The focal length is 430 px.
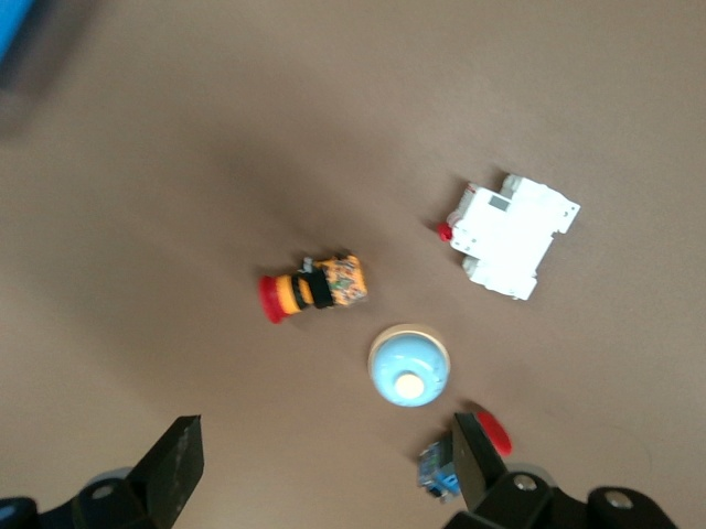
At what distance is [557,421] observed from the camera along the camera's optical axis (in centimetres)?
36.0

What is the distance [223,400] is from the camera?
0.382 metres

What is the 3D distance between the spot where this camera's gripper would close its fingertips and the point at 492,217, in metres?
0.181

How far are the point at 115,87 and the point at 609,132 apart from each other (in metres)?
0.357

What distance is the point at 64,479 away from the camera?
425mm

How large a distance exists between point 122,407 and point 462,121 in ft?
1.263

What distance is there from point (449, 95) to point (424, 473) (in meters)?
0.301

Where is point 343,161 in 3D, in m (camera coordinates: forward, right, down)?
(0.314, -0.009, -0.077)

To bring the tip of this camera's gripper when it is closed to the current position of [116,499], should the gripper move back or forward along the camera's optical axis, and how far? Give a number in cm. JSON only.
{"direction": "back", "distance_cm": 6.4}

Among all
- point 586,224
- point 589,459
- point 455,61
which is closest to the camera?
point 455,61

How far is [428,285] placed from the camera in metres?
0.336

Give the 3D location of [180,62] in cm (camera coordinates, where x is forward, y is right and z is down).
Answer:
(30.4, -12.6, -14.7)

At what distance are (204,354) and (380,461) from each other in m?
0.184

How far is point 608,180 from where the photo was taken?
11.90 inches

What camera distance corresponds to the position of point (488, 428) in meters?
0.340

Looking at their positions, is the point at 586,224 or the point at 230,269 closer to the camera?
the point at 586,224

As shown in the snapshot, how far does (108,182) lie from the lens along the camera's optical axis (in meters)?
0.334

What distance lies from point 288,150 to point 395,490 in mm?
317

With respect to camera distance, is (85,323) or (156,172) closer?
(156,172)

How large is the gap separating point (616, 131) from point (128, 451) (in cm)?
49.7

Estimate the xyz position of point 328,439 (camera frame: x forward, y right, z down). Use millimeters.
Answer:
(384, -25, 156)

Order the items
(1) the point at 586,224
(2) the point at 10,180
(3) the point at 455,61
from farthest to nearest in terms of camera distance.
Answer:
(2) the point at 10,180
(1) the point at 586,224
(3) the point at 455,61

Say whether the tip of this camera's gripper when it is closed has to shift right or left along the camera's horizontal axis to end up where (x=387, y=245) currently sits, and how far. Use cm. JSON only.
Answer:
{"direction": "right", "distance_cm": 3.6}

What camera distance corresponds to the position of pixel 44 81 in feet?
1.035

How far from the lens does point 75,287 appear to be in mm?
362

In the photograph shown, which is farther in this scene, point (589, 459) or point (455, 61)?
point (589, 459)

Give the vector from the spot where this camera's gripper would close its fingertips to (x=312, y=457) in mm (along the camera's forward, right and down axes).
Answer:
(228, -29, 117)
